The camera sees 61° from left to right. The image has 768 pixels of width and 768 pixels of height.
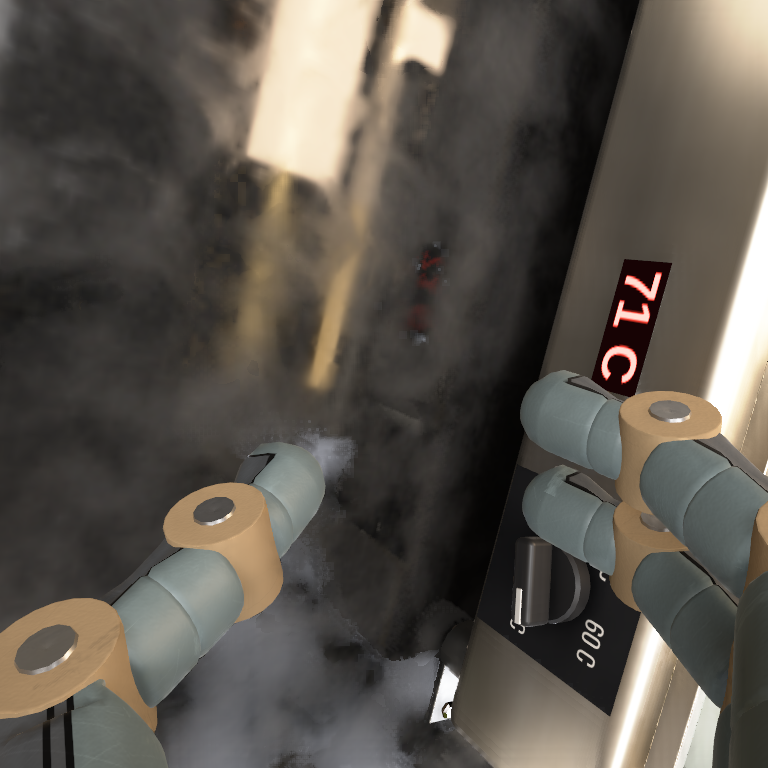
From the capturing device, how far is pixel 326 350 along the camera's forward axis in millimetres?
292

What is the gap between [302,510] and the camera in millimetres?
108

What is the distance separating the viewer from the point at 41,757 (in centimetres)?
6.3

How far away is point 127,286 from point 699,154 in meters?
0.238

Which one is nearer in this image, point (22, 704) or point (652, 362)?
point (22, 704)

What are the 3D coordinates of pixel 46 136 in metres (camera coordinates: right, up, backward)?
(-0.111, 0.081, -0.214)

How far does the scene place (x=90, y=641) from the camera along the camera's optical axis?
77 millimetres

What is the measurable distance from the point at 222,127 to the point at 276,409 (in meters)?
0.116

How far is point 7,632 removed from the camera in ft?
0.263

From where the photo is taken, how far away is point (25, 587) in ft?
0.794

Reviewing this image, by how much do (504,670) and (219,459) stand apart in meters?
0.177

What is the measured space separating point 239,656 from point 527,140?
11.37 inches

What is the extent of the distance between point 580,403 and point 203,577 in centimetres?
6.1

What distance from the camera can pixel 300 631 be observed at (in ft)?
1.049

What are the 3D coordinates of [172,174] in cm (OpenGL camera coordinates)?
(-7.8, 7.7, -23.9)

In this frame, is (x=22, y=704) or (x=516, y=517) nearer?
(x=22, y=704)

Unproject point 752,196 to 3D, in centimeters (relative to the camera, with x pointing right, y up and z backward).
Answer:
(14.5, 7.4, -25.5)

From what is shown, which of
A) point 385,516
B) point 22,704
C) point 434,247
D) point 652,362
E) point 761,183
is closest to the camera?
point 22,704

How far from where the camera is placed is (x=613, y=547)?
0.103 meters

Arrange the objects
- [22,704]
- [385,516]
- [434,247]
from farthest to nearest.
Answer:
[385,516]
[434,247]
[22,704]

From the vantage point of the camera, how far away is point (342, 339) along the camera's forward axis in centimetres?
29.6

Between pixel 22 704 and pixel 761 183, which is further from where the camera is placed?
pixel 761 183

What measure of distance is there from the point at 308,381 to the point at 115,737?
0.227 metres
